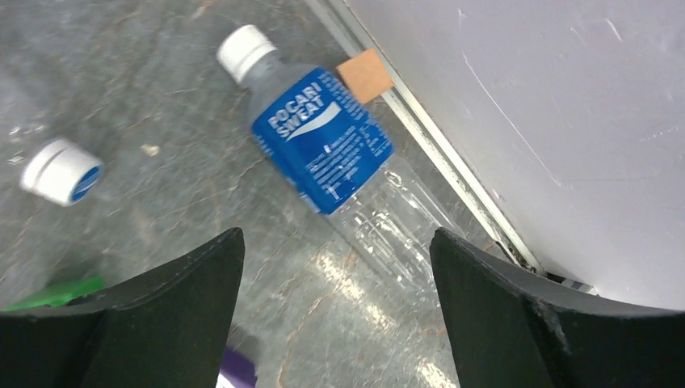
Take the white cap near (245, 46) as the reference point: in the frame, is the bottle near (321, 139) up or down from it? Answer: Down.
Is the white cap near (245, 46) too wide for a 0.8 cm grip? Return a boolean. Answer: True
